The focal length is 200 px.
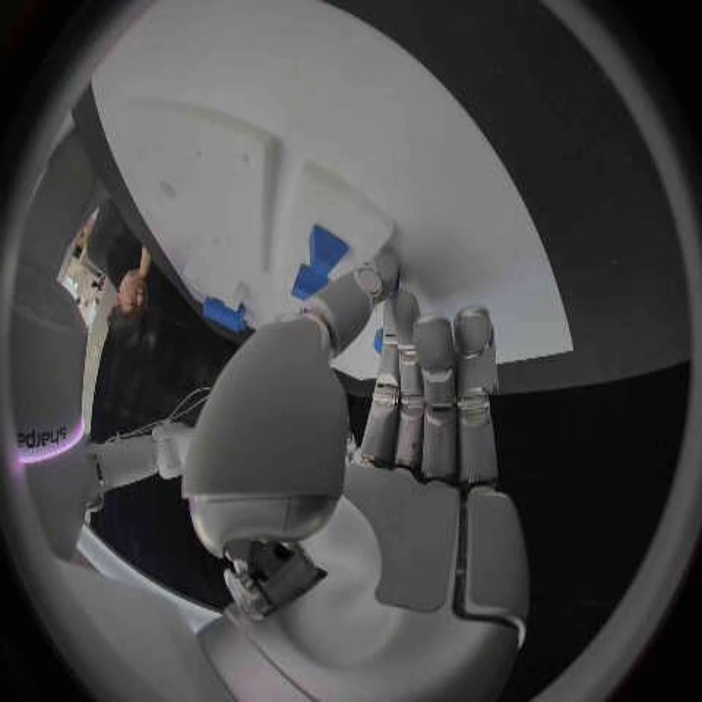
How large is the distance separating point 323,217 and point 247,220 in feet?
0.183

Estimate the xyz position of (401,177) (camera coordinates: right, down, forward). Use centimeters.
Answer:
(2.1, -6.1, 7.3)

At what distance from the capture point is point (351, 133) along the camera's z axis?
0.205 ft

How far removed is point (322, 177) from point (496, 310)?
130 millimetres

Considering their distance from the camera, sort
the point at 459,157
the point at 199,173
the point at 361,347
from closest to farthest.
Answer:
1. the point at 459,157
2. the point at 199,173
3. the point at 361,347

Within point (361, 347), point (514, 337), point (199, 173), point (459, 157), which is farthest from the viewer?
point (361, 347)

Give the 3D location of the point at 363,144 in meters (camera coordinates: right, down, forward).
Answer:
(0.004, -0.069, 0.065)

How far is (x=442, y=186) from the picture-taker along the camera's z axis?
7.0 cm

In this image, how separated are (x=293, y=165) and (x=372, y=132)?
0.042 metres

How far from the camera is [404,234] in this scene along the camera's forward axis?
0.323ft

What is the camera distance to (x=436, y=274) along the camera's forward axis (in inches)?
4.50

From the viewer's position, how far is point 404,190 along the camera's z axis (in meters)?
0.078

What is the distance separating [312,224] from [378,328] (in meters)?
0.115

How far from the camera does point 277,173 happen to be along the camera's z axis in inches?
3.30

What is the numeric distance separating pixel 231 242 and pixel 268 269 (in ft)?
0.128

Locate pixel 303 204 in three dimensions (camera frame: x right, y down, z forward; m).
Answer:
(-0.026, -0.061, 0.090)

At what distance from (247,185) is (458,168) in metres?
0.103

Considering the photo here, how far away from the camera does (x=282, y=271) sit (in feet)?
0.494

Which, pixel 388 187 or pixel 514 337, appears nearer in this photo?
pixel 388 187

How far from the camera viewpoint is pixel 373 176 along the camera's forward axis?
0.076 m

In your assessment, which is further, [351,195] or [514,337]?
[514,337]

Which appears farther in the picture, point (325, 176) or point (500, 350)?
point (500, 350)

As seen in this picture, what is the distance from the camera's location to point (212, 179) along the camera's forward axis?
82 millimetres
